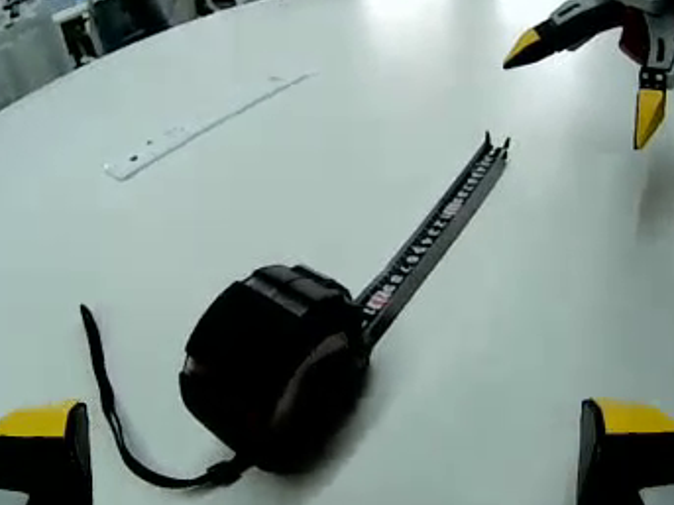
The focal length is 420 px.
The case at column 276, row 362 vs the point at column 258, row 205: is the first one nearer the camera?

Yes

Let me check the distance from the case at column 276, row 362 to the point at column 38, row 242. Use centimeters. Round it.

32 cm

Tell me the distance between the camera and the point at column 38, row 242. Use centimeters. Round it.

32 cm

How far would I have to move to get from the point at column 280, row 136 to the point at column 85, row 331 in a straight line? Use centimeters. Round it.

27 cm

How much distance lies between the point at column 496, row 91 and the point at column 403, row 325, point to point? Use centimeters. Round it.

37 cm

